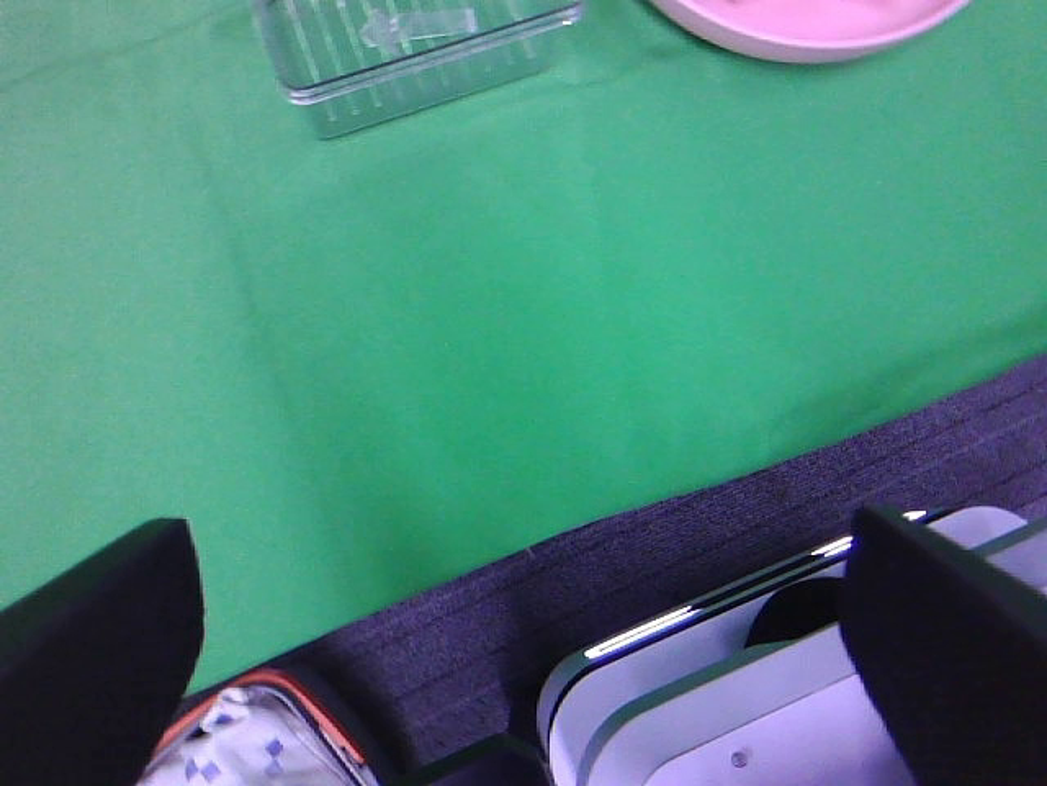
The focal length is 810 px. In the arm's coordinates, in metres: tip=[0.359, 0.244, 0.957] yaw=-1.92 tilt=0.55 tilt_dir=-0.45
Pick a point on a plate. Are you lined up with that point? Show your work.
Plate: at (800, 25)
Going straight down, the gripper lands at: (475, 530)
Error right in the image ~ 0.152 m
Error up in the image ~ 0.240 m
Image right, in the arm's axes = (cos(yaw), sin(yaw)) = (cos(-1.92), sin(-1.92)) = (-0.342, -0.940)
Image up, in the arm's axes = (-sin(yaw), cos(yaw)) = (0.940, -0.342)
Move = error right * image right + error up * image up = 0.152 * (-0.342, -0.940) + 0.240 * (0.940, -0.342) = (0.174, -0.225) m
Target = tip + move = (0.359, 0.244) + (0.174, -0.225) = (0.533, 0.019) m
Length of the move = sqrt(0.174**2 + (-0.225)**2) = 0.284 m
Lined up (within 0.02 m)? 0.284 >= 0.02, so no
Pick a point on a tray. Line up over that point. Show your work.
Tray: at (408, 59)
Going straight down, the gripper lands at: (475, 530)
Error right in the image ~ -0.033 m
Error up in the image ~ 0.193 m
Image right, in the arm's axes = (cos(yaw), sin(yaw)) = (cos(-1.92), sin(-1.92)) = (-0.342, -0.940)
Image up, in the arm's axes = (-sin(yaw), cos(yaw)) = (0.940, -0.342)
Move = error right * image right + error up * image up = -0.033 * (-0.342, -0.940) + 0.193 * (0.940, -0.342) = (0.193, -0.035) m
Target = tip + move = (0.359, 0.244) + (0.193, -0.035) = (0.552, 0.209) m
Length of the move = sqrt(0.193**2 + (-0.035)**2) = 0.196 m
Lined up before the move (within 0.02 m)? 0.196 >= 0.02, so no
